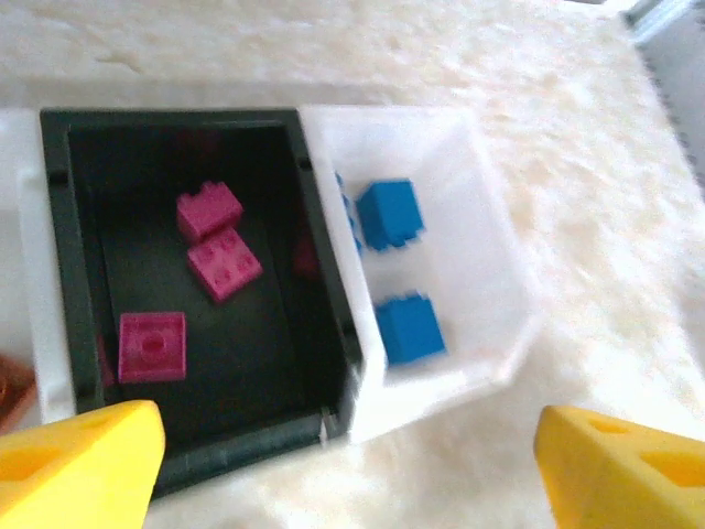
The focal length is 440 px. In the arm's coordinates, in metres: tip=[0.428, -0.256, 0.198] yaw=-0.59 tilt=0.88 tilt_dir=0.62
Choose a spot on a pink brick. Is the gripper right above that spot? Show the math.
Pink brick: pixel (224, 263)
Going straight down, the gripper lands at: (236, 424)
Error right in the picture ≈ -0.013 m
Error up in the picture ≈ 0.089 m
Picture right, in the arm's axes = (cos(yaw), sin(yaw)) = (cos(-0.59), sin(-0.59)) = (0.831, -0.556)
Picture up, in the arm's axes = (-sin(yaw), cos(yaw)) = (0.556, 0.831)
Move = error right · picture right + error up · picture up = -0.013 · (0.831, -0.556) + 0.089 · (0.556, 0.831) = (0.039, 0.081) m
Target = tip + move = (0.428, -0.256) + (0.039, 0.081) = (0.467, -0.175) m
Length of the move = √(0.039² + 0.081²) = 0.090 m
Lined up (within 0.02 m)? 0.090 ≥ 0.02, so no
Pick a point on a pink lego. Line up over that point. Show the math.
Pink lego: pixel (152, 336)
Going straight down, the gripper lands at: (236, 424)
Error right in the picture ≈ -0.045 m
Error up in the picture ≈ 0.042 m
Picture right, in the arm's axes = (cos(yaw), sin(yaw)) = (cos(-0.59), sin(-0.59)) = (0.831, -0.556)
Picture up, in the arm's axes = (-sin(yaw), cos(yaw)) = (0.556, 0.831)
Move = error right · picture right + error up · picture up = -0.045 · (0.831, -0.556) + 0.042 · (0.556, 0.831) = (-0.014, 0.060) m
Target = tip + move = (0.428, -0.256) + (-0.014, 0.060) = (0.414, -0.196) m
Length of the move = √((-0.014)² + 0.060²) = 0.062 m
Lined up already (within 0.02 m)? 0.062 ≥ 0.02, so no
